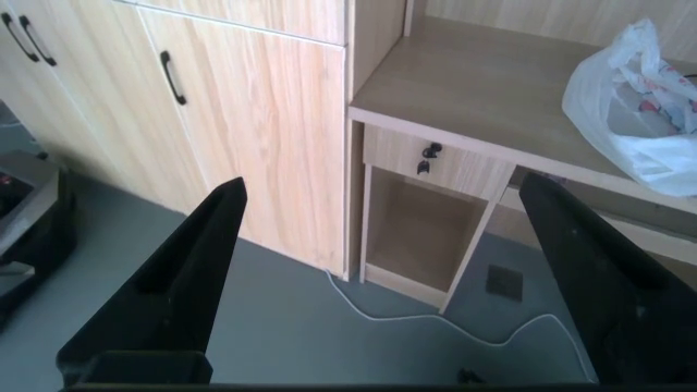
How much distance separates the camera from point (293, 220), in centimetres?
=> roughly 86.9 centimetres
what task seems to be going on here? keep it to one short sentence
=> it's not clear, as the gripper is just facing the furniture and doesn't seem to be holding anything.
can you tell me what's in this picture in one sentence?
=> a gripper's two dark fingers reach out over a grey floor, facing light wood cabinets and a desk with a small drawer, an open shelf and a white plastic bag on top.
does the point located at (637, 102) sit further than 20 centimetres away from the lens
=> yes
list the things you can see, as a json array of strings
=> ["gripper fingers", "wooden cabinet", "black handles", "desk", "drawer with keys in its lock", "open shelf", "white plastic bag", "white cable", "grey floor", "dark square on the floor", "dark object at the left edge"]
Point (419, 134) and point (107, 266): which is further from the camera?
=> point (107, 266)
